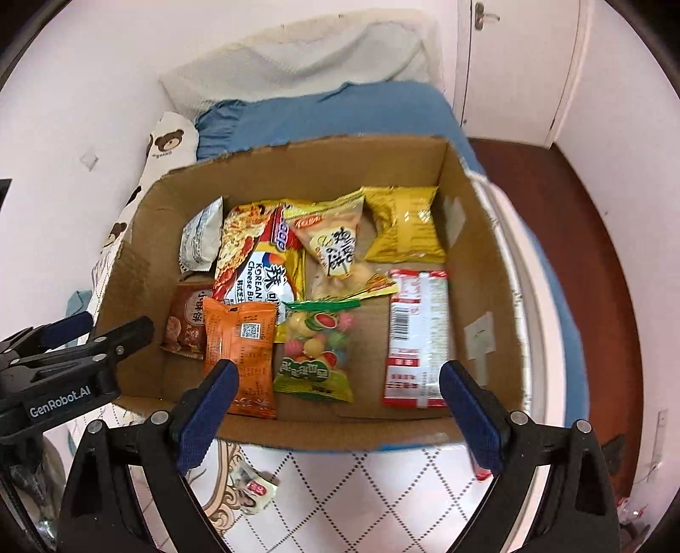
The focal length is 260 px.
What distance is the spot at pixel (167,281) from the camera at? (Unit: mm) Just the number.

270

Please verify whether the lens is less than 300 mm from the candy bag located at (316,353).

yes

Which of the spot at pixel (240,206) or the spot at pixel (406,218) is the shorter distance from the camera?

spot at pixel (406,218)

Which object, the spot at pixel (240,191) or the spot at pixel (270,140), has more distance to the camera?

spot at pixel (270,140)

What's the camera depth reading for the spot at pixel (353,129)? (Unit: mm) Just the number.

915

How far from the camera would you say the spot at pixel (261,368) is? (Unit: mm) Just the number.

221

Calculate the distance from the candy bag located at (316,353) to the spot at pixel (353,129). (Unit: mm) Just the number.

991

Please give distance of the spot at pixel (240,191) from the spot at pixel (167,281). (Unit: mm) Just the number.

141

